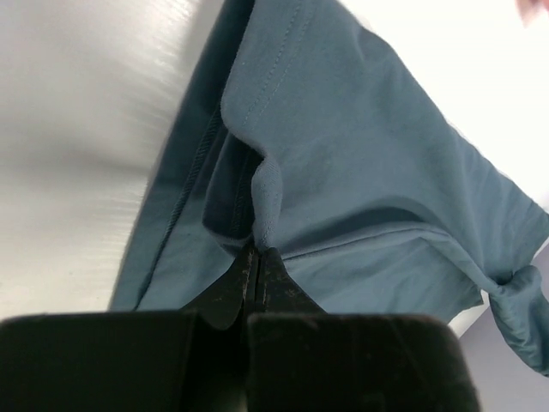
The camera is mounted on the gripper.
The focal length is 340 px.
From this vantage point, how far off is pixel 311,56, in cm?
15.2

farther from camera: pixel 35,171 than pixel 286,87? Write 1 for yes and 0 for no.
0

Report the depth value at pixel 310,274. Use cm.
25.9

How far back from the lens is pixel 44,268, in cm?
14.8

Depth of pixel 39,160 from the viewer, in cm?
12.3

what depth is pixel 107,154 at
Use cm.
13.4

